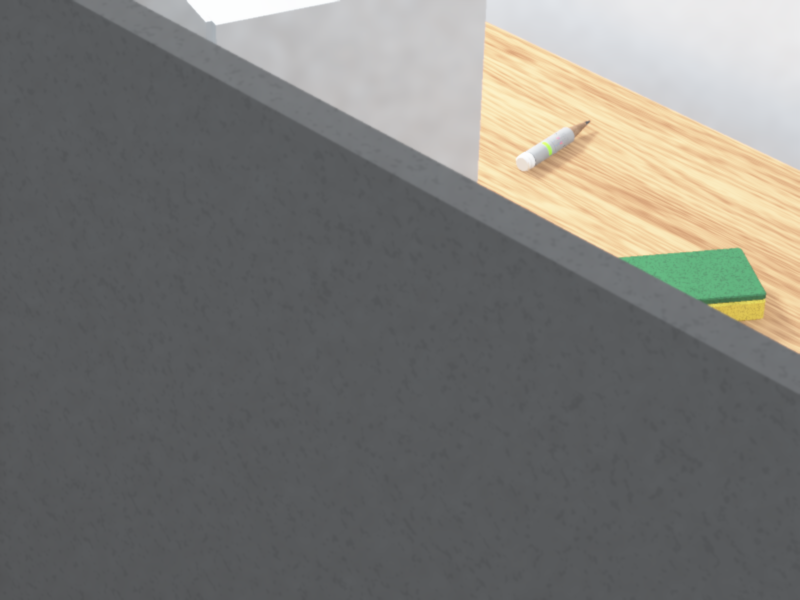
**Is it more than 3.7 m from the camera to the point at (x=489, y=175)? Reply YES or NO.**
NO

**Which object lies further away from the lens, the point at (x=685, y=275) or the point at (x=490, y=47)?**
the point at (x=490, y=47)

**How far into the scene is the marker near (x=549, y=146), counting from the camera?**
2.13 m

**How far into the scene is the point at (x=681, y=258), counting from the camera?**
1.96 m

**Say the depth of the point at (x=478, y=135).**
1.52 m

